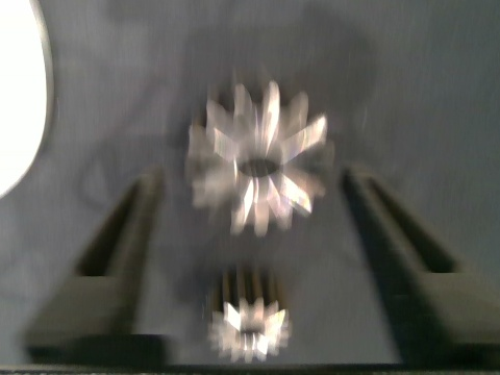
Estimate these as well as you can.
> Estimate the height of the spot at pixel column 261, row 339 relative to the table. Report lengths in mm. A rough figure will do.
24
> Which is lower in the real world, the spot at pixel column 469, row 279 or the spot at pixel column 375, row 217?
spot at pixel column 375, row 217
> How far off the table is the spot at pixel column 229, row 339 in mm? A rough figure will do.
23
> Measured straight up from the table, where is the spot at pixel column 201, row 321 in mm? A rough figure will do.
0
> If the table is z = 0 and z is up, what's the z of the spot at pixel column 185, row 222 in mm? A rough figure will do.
0
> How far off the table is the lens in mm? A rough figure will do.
132
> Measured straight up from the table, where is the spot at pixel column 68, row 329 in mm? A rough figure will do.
90
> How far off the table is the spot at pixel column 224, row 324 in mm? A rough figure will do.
23
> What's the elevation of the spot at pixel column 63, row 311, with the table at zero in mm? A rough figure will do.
86
